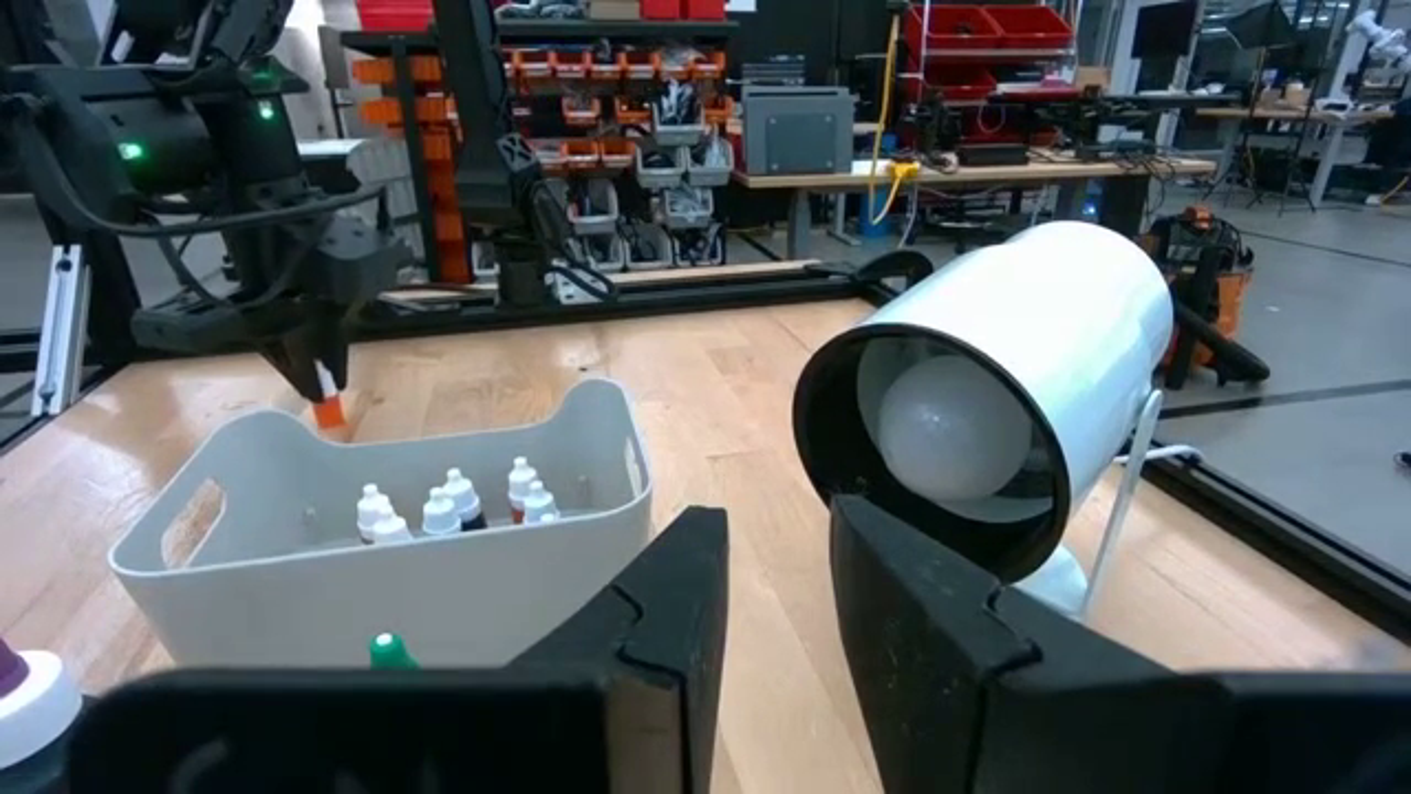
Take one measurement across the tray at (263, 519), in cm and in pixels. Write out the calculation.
Physical span: about 19.4 cm
Edge pixels: (109, 562), (651, 512)
Apparent span = sqrt((651 - 109)^2 + (562 - 512)^2) = 544 px
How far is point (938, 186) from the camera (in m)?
2.237
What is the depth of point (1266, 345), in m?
2.558
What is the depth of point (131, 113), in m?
0.356
